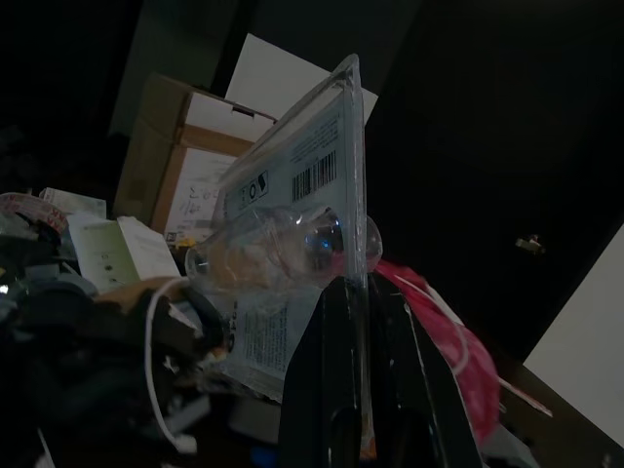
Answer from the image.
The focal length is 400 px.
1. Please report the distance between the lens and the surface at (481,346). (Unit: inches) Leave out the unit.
17.4
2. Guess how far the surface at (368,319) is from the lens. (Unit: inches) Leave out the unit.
3.6
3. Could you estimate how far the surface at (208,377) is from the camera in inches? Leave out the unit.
12.1
